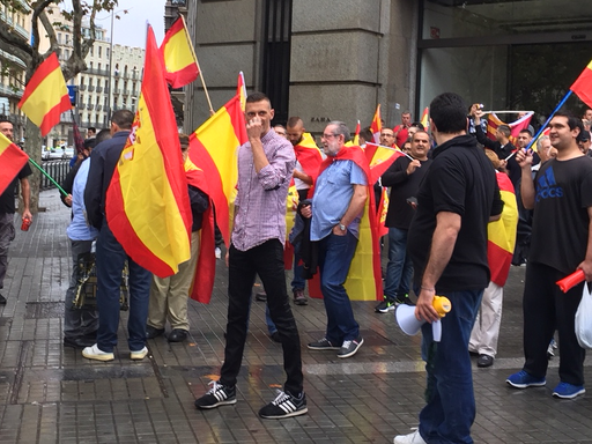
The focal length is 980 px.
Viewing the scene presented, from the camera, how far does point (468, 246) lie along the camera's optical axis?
5.23 meters

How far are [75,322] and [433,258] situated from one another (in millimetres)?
4026

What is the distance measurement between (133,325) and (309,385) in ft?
5.03

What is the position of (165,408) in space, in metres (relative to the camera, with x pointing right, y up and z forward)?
(-0.83, -1.19, 6.24)

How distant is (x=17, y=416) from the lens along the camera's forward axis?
5.98 meters

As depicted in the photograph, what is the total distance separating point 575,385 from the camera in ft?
22.2

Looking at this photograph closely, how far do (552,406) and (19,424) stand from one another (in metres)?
3.43

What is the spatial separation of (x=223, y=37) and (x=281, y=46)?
1259 mm

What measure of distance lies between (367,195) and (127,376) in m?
2.51

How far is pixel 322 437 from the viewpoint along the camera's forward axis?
5727 millimetres

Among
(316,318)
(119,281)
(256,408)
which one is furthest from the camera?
(316,318)

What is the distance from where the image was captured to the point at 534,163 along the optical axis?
42.7 feet

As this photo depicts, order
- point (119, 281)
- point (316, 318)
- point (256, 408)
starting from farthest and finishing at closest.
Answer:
1. point (316, 318)
2. point (119, 281)
3. point (256, 408)

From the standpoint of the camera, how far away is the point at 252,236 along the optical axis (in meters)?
6.12

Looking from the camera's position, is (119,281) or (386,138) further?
(386,138)

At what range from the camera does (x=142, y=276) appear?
25.0 feet

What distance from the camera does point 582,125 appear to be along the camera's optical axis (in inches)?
268

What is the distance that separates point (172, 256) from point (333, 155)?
6.10 ft

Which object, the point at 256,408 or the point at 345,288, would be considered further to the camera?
the point at 345,288

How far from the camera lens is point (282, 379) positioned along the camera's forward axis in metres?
7.11

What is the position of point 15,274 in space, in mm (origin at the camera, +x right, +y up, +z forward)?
(-3563, -669, 12354)

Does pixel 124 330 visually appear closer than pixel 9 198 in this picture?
Yes

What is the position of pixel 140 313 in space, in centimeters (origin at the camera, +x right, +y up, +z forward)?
(-122, -72, 763)
